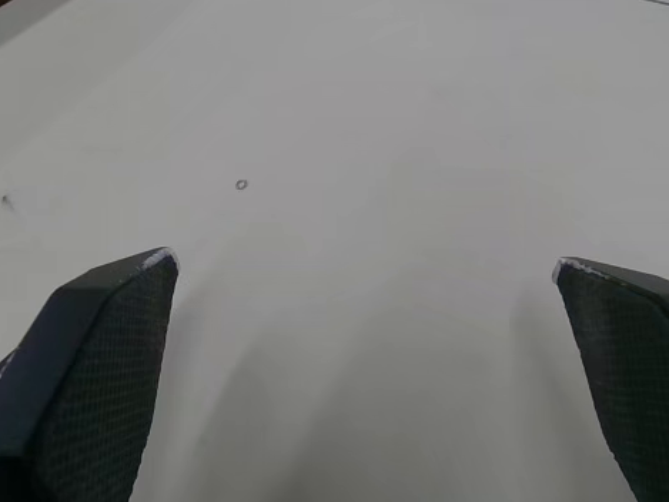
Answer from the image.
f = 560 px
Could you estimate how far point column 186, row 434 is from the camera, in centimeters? Around 10.6cm
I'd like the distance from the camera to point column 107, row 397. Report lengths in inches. Around 2.8in
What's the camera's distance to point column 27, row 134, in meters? Around 0.160m
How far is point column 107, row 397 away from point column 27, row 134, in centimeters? Around 12.1cm
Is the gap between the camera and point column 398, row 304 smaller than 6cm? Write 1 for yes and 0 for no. 0
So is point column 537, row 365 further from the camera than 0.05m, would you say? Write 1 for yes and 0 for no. 1
